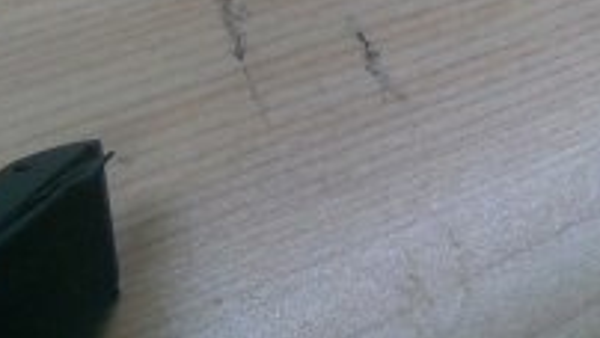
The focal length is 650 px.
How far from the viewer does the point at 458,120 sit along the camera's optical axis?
4.20 inches

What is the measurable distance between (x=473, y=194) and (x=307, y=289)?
3.0cm

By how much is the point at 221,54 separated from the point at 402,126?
0.115 feet

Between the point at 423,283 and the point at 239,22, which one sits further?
the point at 239,22

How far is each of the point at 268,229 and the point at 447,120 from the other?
35mm

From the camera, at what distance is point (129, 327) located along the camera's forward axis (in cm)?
9.9

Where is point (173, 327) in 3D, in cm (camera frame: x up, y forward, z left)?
(-2.3, 9.8, 1.8)

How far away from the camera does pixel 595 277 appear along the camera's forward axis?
3.72 inches

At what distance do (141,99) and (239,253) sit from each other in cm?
3.3

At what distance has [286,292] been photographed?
0.10 m

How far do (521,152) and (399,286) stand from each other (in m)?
0.03

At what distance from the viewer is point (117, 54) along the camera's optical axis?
118 mm

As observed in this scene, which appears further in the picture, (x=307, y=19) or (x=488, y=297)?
(x=307, y=19)

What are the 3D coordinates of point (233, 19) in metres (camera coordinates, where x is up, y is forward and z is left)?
(0.028, 0.119, 0.012)

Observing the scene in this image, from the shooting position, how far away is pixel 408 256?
9.9cm

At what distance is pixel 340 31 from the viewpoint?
11.5cm

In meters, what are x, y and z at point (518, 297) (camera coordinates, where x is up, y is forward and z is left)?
(-0.019, 0.095, -0.033)

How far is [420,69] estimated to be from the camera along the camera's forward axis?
11.1 centimetres

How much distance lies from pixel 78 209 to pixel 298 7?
0.06m

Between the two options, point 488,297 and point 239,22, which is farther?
point 239,22

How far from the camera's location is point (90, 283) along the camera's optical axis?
0.272ft
